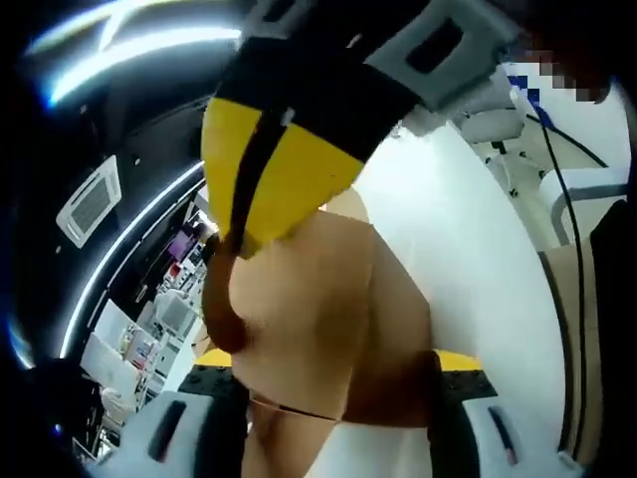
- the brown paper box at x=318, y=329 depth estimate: 72 millimetres.
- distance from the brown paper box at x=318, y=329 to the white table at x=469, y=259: 140 millimetres.
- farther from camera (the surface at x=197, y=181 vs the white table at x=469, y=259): The surface at x=197, y=181.
